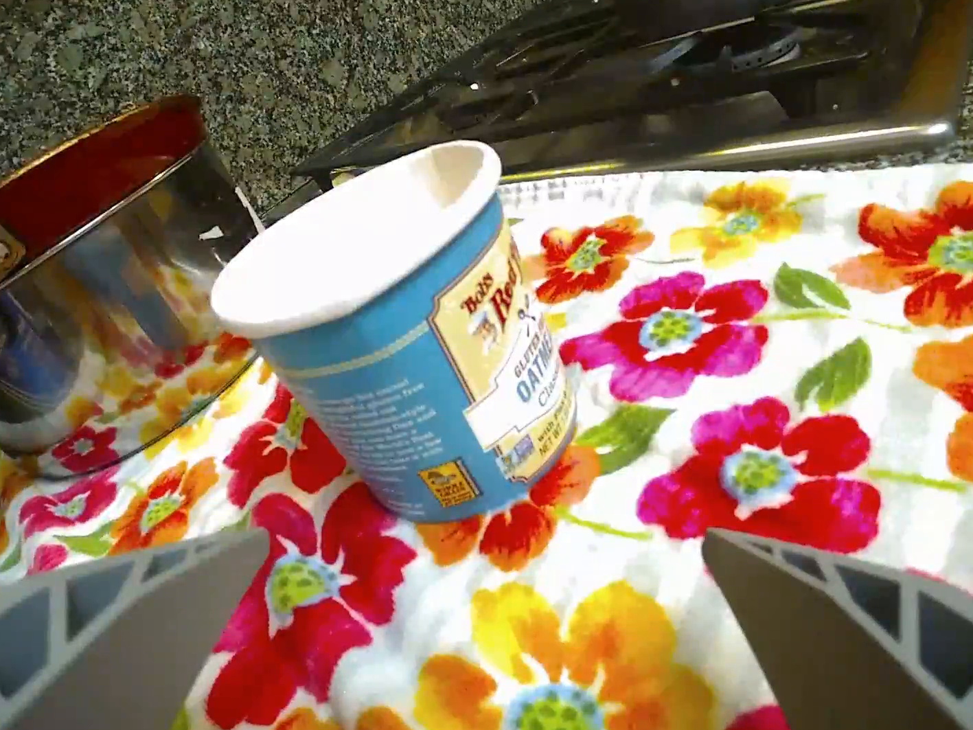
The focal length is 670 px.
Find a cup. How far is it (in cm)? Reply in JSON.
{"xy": [388, 301], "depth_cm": 14.6}
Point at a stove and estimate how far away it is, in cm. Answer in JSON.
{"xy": [846, 69], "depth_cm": 27.4}
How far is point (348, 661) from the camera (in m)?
0.160
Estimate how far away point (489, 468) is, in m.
0.179
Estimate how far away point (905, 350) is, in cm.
16.9
